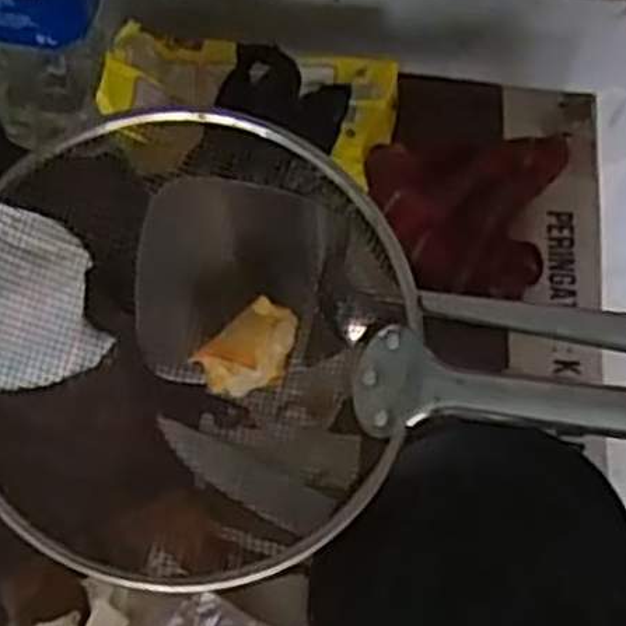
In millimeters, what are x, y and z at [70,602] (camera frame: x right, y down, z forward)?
(-151, 180, 645)

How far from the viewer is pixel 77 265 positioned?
2.024 feet

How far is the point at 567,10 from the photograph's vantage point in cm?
85.4

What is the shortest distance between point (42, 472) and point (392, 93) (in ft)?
1.27

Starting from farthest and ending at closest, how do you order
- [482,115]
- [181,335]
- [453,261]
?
[482,115] → [453,261] → [181,335]

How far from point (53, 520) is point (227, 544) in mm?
114

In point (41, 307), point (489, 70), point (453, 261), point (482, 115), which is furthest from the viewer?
point (489, 70)

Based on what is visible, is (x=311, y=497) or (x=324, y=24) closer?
(x=311, y=497)

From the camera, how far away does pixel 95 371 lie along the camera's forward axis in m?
0.74

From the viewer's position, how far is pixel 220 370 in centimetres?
44.8

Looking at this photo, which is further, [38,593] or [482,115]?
[482,115]

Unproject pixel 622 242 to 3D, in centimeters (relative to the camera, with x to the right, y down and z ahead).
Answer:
(39.7, -9.0, 128.5)

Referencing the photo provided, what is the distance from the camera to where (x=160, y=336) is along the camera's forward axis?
18.79 inches

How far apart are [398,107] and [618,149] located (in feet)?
1.15

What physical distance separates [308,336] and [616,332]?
150 mm

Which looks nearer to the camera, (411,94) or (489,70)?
(411,94)

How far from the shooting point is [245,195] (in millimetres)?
470

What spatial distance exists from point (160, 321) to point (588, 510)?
0.27 m

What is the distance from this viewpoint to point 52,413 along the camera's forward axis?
2.378ft

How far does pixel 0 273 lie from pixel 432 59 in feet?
1.58

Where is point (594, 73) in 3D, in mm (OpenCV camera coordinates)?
(263, -224, 931)

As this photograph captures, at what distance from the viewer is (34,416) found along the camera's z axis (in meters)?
0.72

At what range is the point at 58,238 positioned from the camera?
0.60m
